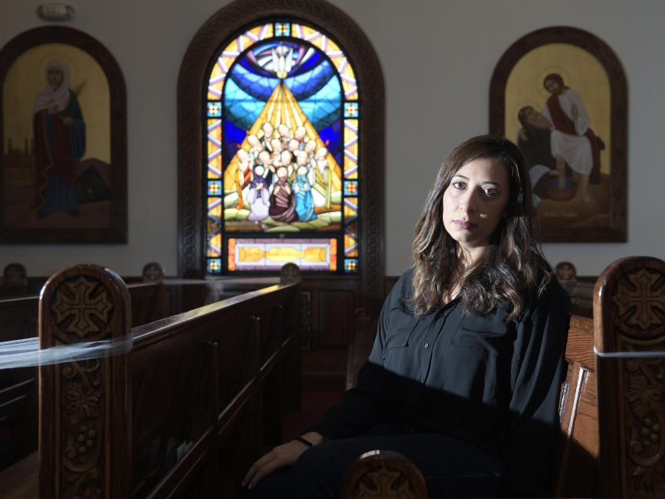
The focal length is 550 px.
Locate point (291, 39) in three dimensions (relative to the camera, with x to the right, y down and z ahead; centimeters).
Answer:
(-45, -231, 604)

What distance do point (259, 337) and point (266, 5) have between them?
425 centimetres

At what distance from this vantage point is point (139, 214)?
19.5 feet

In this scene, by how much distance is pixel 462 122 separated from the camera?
234 inches

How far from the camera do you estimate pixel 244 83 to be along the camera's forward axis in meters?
6.07

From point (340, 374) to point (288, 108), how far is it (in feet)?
9.52

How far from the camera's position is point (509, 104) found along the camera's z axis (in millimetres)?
5943

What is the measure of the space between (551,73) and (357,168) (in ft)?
7.61

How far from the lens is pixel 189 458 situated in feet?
5.93

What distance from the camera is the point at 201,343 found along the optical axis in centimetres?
192

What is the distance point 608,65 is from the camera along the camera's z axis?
5.93 metres

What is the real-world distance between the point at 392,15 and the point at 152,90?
271 centimetres

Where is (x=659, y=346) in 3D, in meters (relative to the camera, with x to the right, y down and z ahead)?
(0.63, 0.19, 1.07)

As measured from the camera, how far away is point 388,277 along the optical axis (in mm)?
5960

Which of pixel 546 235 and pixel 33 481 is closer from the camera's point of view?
pixel 33 481

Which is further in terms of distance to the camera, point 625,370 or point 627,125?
point 627,125

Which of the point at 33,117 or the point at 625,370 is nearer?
the point at 625,370

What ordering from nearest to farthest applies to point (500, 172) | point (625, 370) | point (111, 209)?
1. point (625, 370)
2. point (500, 172)
3. point (111, 209)

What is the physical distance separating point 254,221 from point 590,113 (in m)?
3.81

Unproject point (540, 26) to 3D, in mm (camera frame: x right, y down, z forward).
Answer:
(2234, -2389, 5934)

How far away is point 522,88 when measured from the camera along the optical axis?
19.5 ft

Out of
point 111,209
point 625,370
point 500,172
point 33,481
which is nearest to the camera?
point 625,370

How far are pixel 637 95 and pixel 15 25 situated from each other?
6.75m
